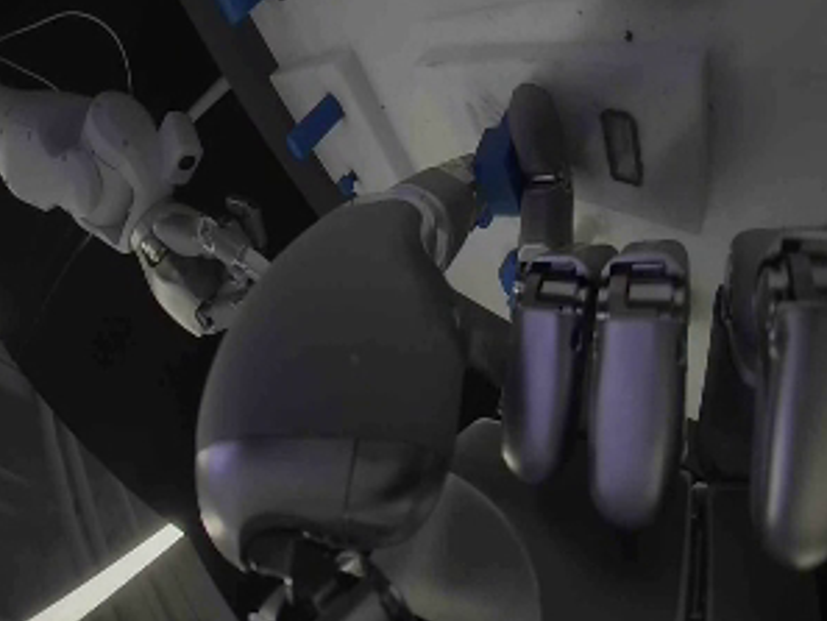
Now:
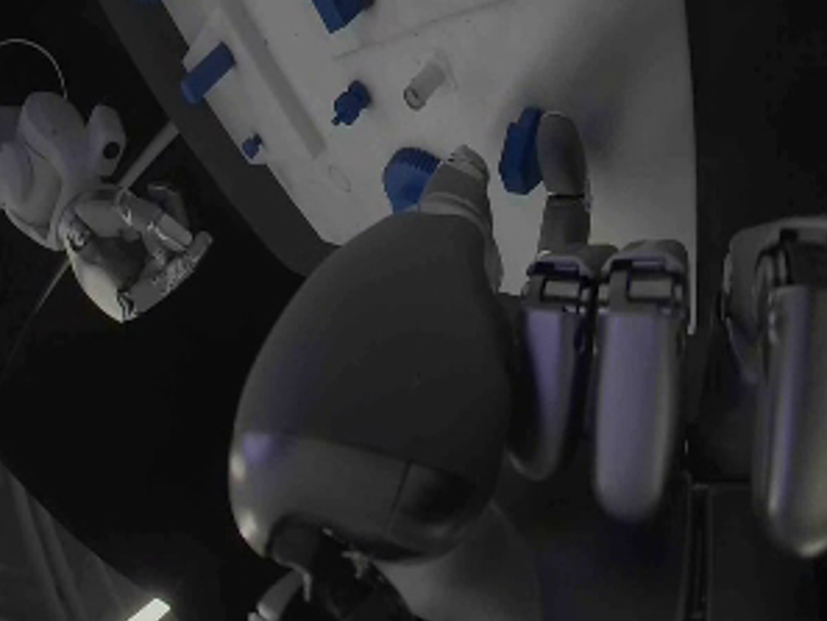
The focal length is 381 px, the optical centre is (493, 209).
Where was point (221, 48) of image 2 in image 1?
[329, 99]
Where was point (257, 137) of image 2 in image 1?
[353, 174]
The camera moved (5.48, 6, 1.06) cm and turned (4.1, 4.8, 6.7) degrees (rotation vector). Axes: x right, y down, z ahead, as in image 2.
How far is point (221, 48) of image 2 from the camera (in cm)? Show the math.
Match in image 1: (329, 99)
Lens distortion: too large to triangulate
Estimated depth ~ 20.4 cm
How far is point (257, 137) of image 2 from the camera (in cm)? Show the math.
Match in image 1: (353, 174)
Lens distortion: too large to triangulate
Estimated depth ~ 26.9 cm
